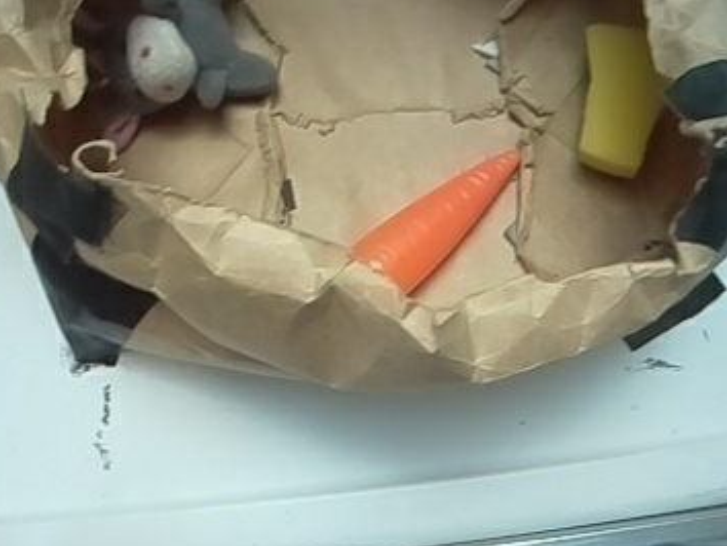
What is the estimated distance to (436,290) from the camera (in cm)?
29.7

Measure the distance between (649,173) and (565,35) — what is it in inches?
3.02

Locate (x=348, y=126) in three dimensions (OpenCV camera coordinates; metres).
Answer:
(-0.007, -0.066, 0.315)

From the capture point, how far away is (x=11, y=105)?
210 mm

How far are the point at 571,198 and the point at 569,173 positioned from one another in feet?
0.037

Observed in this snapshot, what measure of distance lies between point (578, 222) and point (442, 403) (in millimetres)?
99

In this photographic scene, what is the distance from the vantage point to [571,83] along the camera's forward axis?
0.319 m

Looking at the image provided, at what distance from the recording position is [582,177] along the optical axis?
1.013ft

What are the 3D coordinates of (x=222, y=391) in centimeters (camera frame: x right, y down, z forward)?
(-6.2, 5.1, 29.4)

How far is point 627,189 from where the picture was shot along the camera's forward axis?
0.303m

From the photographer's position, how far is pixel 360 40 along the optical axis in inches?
12.75

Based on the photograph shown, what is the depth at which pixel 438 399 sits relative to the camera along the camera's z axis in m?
0.297

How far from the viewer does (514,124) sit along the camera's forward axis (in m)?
0.319

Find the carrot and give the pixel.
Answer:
[438,220]
